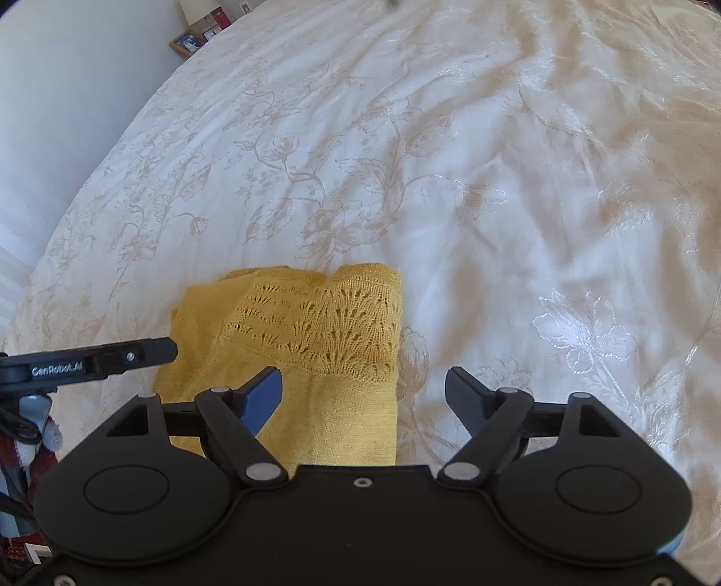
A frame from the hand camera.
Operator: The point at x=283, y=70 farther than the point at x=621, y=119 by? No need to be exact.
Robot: 0.26 m
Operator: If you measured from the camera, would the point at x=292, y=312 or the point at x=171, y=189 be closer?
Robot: the point at x=292, y=312
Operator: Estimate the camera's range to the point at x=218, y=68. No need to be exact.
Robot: 0.64 m
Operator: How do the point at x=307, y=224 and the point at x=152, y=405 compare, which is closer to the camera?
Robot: the point at x=152, y=405
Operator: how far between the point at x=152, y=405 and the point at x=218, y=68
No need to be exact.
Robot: 0.89 m
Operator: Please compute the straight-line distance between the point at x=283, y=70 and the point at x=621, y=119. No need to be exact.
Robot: 0.52 m
